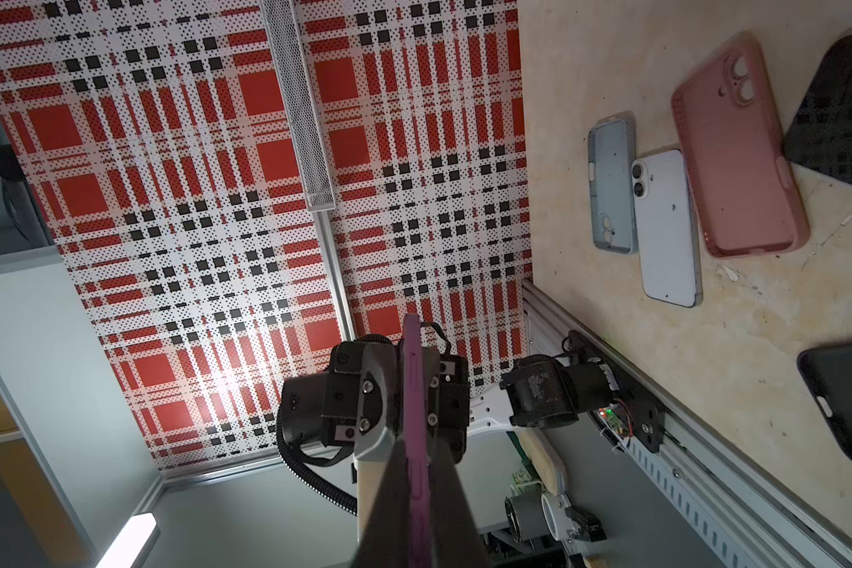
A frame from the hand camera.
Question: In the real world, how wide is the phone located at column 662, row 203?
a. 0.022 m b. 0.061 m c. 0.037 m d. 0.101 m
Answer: b.

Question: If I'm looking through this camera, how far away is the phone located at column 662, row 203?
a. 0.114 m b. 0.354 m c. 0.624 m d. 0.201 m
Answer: b.

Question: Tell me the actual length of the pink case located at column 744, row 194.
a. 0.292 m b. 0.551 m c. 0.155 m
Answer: c.

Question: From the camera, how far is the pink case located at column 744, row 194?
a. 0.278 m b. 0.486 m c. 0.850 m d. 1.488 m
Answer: a.

